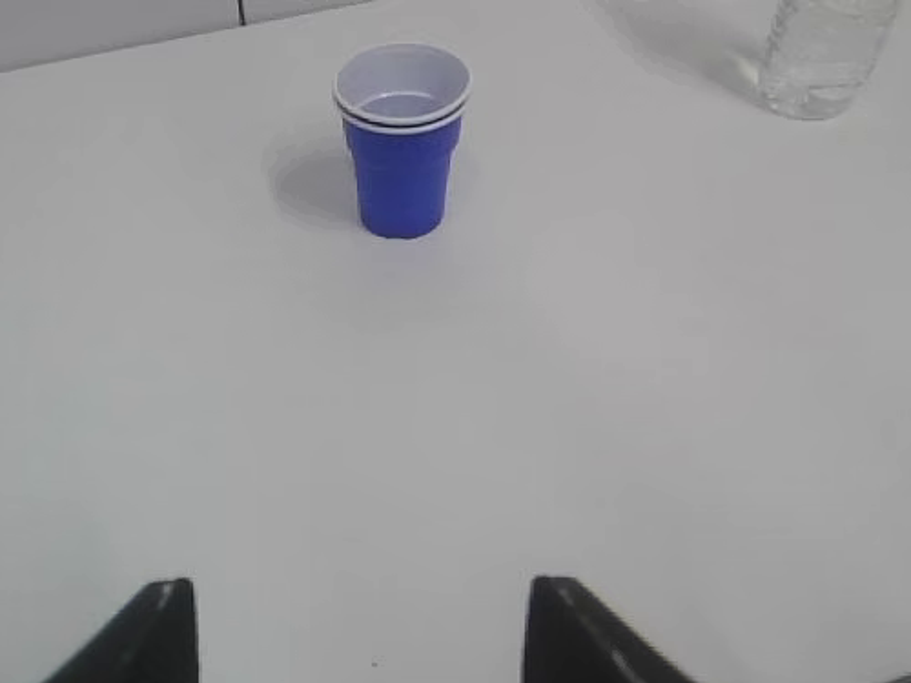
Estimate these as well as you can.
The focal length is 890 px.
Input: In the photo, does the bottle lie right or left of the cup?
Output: right
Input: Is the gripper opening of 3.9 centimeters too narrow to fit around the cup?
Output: Yep.
